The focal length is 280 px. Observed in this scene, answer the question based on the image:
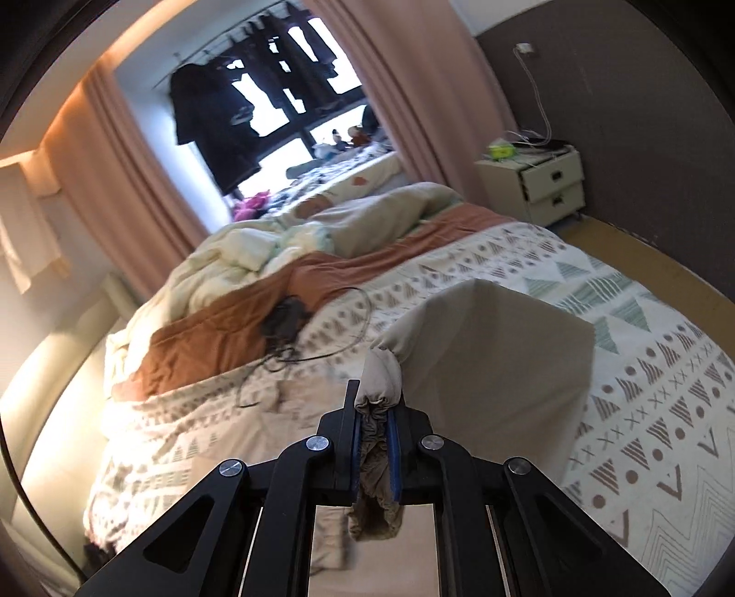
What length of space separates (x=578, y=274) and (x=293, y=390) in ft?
1.99

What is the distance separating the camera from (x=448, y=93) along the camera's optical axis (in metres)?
1.06

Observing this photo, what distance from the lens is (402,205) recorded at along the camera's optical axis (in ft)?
2.96

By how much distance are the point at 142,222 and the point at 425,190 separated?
1.49m

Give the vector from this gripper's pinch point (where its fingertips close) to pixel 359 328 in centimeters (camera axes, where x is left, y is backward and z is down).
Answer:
(2.7, -47.1, -1.2)

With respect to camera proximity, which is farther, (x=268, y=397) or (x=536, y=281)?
(x=268, y=397)

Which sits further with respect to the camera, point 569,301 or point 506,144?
point 506,144

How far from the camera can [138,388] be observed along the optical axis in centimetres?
72.5

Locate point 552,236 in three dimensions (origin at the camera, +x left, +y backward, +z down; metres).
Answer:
(-0.409, -0.526, -0.182)

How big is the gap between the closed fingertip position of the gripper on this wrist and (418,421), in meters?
0.04

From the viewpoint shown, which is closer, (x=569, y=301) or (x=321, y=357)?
(x=569, y=301)

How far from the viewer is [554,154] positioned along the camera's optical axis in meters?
0.92

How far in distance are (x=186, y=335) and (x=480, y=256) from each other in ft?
2.72

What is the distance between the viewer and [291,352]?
675 millimetres

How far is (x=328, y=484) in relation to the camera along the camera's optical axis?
0.217 feet

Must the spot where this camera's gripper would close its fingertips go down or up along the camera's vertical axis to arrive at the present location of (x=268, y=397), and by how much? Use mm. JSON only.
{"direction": "down", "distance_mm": 135}

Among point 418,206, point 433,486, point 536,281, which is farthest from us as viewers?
point 418,206

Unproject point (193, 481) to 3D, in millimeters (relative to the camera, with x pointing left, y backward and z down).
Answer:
(414, -476, 384)

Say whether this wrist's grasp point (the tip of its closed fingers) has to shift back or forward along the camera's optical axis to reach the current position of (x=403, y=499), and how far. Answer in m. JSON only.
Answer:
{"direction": "back", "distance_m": 0.064}

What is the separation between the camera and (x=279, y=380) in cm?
63.6

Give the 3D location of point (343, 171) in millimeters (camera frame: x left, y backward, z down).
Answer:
(183, -1670, -950)

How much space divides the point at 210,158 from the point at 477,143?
157.5 centimetres

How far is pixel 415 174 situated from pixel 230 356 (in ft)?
3.90

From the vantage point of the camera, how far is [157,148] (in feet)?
3.31

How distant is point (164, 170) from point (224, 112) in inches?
23.18

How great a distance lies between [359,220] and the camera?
2.923 feet

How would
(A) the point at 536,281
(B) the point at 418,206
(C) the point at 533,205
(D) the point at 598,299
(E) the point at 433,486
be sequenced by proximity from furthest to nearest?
(C) the point at 533,205 → (B) the point at 418,206 → (A) the point at 536,281 → (D) the point at 598,299 → (E) the point at 433,486
